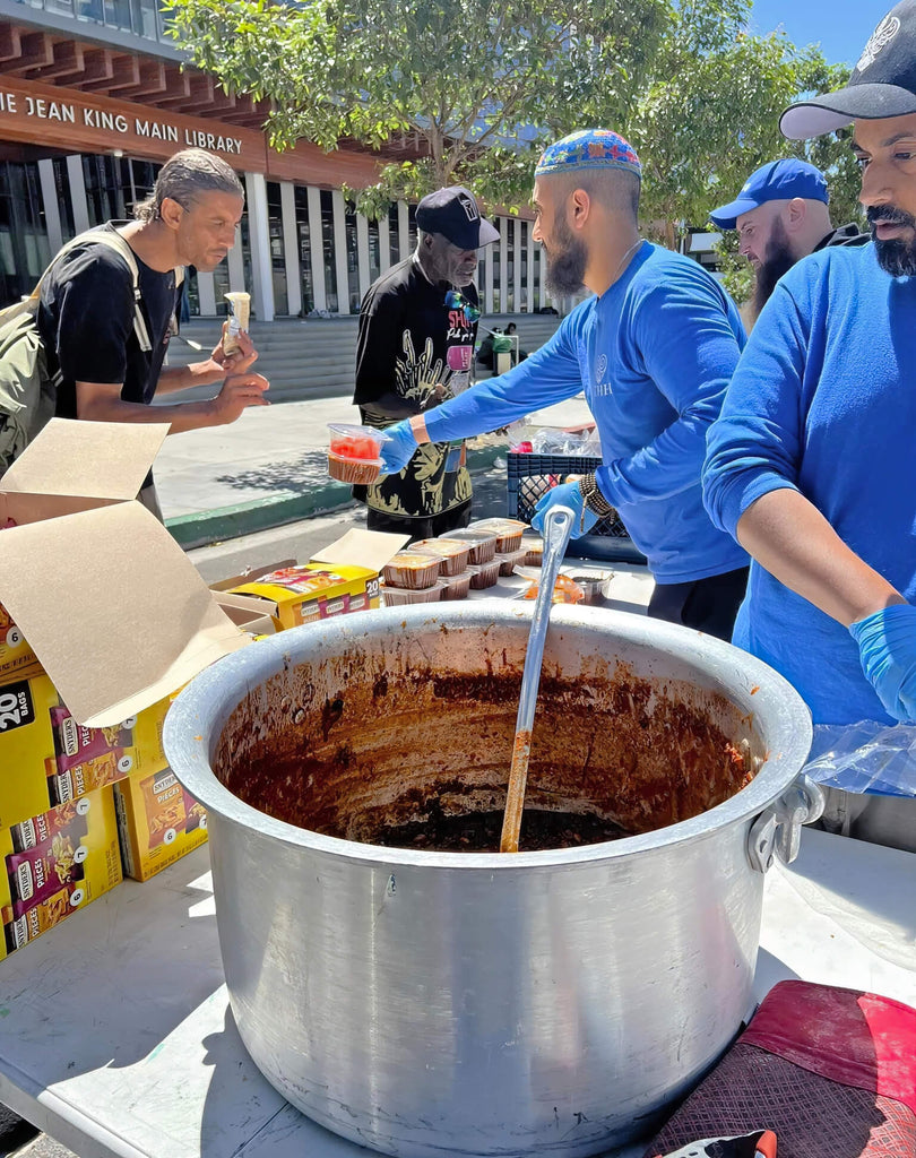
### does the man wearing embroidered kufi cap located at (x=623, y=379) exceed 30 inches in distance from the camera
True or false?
true

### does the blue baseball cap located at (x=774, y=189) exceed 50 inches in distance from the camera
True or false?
true

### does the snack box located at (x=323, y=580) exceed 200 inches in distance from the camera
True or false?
false

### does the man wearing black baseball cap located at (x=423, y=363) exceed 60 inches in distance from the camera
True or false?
true

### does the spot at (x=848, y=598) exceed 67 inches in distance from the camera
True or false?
false

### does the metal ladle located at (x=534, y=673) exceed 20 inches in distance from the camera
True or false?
true

